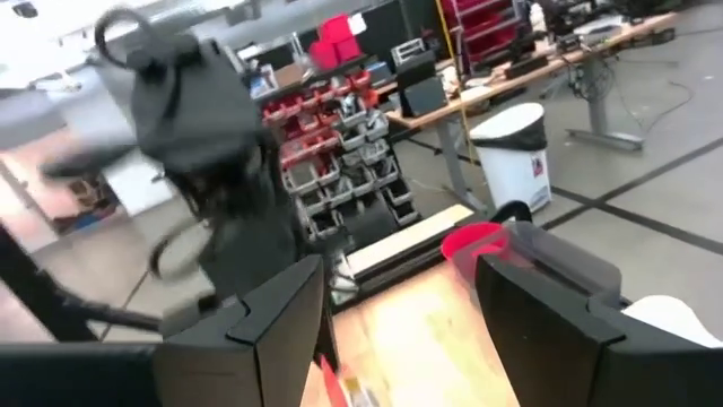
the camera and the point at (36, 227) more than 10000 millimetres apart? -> No
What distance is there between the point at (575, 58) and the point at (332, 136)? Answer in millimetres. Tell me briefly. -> The real-world distance between the point at (575, 58) and the point at (332, 136) is approximately 1555 millimetres.
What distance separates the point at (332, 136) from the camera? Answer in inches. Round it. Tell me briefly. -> The distance between the lens and the point at (332, 136) is 88 inches.
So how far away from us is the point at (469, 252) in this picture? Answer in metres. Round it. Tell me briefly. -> Looking through the camera, the point at (469, 252) is about 0.58 metres away.
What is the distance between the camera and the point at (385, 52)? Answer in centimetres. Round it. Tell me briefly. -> The point at (385, 52) lies at roughly 449 centimetres from the camera.
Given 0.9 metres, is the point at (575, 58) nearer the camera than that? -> No
